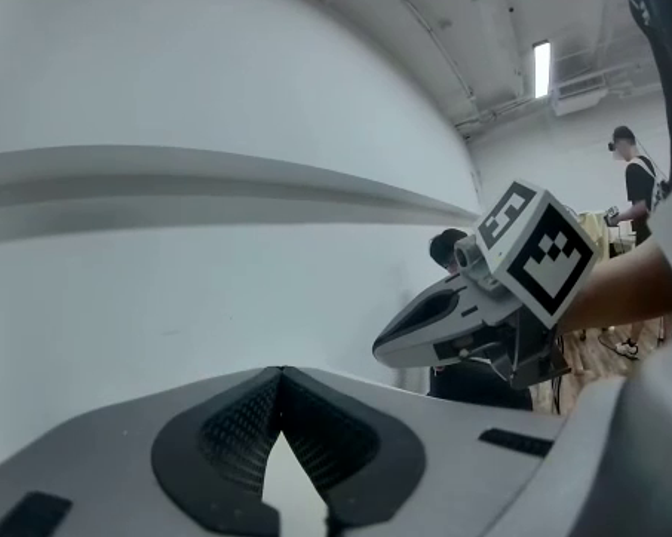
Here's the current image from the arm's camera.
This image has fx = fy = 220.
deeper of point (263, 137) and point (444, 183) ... point (444, 183)
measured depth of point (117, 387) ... 33.5 centimeters
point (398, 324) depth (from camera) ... 22.7 centimeters
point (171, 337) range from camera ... 44.9 centimeters
